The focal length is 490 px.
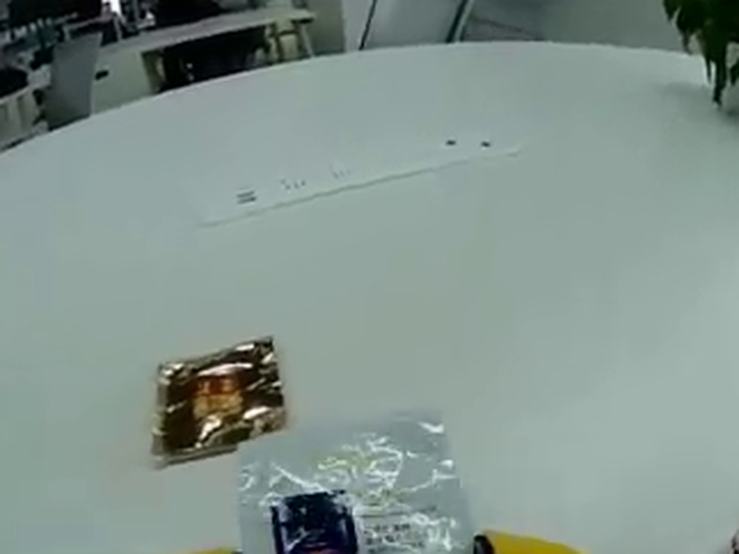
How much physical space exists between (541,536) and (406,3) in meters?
1.110

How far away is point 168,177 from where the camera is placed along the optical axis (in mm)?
452

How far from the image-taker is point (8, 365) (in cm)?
24.5

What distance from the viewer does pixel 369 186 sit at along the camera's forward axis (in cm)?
39.0

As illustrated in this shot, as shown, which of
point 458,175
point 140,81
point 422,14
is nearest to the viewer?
point 458,175

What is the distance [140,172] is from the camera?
0.475 metres

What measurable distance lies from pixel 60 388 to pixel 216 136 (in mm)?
390

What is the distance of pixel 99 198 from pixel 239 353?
31.0 centimetres

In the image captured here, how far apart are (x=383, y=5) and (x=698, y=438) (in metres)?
1.011

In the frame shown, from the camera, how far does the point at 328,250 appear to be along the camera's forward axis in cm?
31.6

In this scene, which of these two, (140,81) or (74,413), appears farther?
(140,81)

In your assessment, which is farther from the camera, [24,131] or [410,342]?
[24,131]

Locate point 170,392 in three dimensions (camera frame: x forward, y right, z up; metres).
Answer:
(0.223, -0.100, -0.057)

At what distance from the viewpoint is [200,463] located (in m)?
0.190

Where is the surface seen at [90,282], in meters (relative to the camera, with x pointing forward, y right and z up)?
(0.312, -0.204, 0.000)

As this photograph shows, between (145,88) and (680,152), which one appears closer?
(680,152)

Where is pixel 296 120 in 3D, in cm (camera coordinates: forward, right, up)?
(55.3, -8.6, 18.9)

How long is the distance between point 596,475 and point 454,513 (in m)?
0.090

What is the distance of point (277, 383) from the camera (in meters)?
0.225

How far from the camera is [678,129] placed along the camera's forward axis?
524 millimetres

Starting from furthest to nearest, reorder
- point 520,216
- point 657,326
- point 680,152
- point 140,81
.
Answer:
point 140,81 → point 680,152 → point 520,216 → point 657,326

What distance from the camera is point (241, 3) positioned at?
3.053 m

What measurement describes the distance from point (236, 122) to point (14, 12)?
16.353 ft
